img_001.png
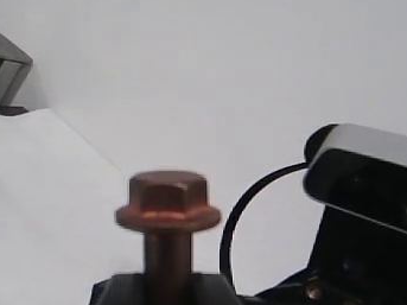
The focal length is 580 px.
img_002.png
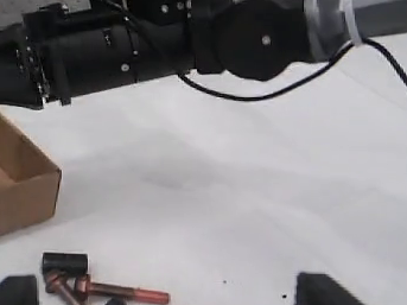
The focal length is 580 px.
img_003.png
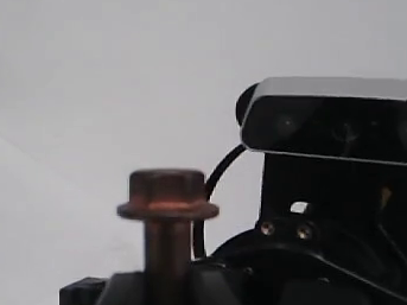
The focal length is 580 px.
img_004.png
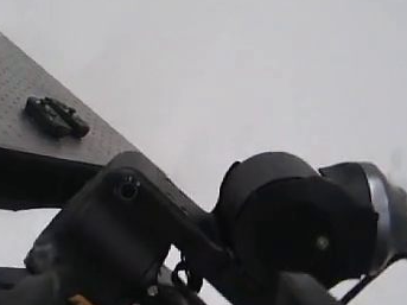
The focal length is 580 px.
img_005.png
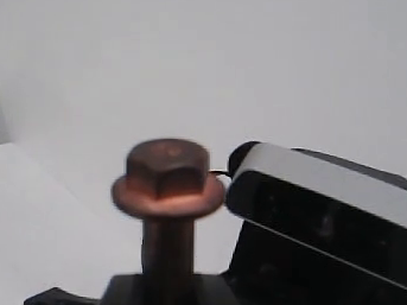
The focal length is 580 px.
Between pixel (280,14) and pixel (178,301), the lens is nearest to pixel (178,301).
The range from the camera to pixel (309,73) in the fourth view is 90.4 centimeters.
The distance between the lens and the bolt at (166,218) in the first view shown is 10.5 centimeters.
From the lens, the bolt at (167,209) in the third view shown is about 10.8 centimeters away.
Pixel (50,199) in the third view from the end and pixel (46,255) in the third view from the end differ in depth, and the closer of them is pixel (46,255) in the third view from the end.
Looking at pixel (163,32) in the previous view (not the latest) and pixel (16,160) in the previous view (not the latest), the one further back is pixel (163,32) in the previous view (not the latest).
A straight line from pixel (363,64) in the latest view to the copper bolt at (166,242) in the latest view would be 65.3 centimeters long.
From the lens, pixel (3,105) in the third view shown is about 78.6 centimeters away.
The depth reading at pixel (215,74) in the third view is 71.4 centimeters.
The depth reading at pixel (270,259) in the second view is 52.6 centimeters.
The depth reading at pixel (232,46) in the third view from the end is 70.4 centimeters.
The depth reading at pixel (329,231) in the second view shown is 58.6 centimeters.
